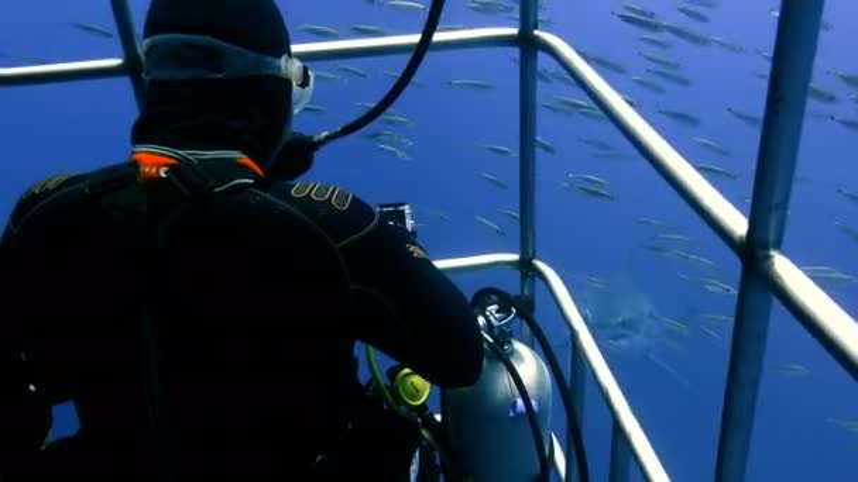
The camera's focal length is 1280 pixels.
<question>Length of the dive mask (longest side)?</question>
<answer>around 0.21 m</answer>
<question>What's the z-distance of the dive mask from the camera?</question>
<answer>It's about 1.50 m away.</answer>
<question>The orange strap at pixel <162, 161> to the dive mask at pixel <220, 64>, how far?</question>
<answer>I'd say 0.17 m.</answer>
